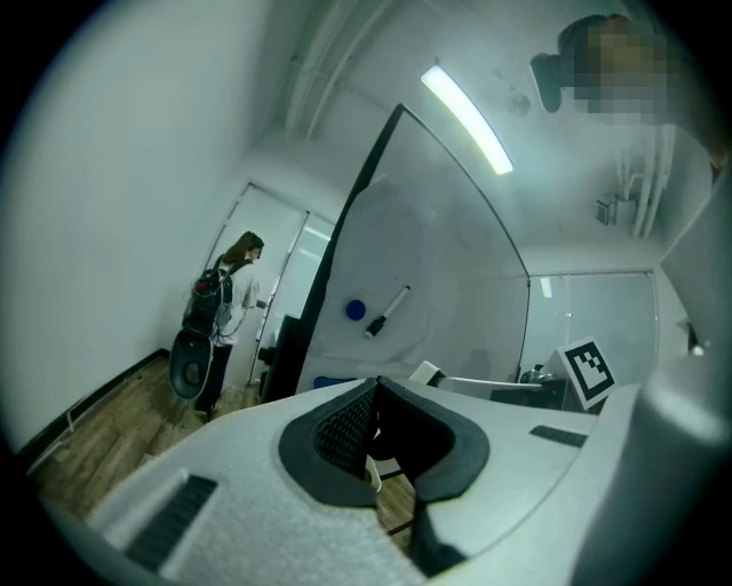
1. In this photo, does the surface at (x=329, y=153) lie less than 1000 mm from the point the shot was taken from? True or false?
False.
2. Check if the surface at (x=426, y=269) is closer to camera than the surface at (x=239, y=189). True or false?
True.
3. Of the surface at (x=357, y=144) and the surface at (x=376, y=212), which is a longer way from the camera?
The surface at (x=357, y=144).
4. Depth of the surface at (x=491, y=236) from the viewer? (in mm)
541 mm.
5. Are the camera and the surface at (x=452, y=405) separated by more than 200 mm? True or false?
False.
6. Checking: how far is the surface at (x=452, y=405) from the surface at (x=491, y=236)? (in mm)
670 mm.
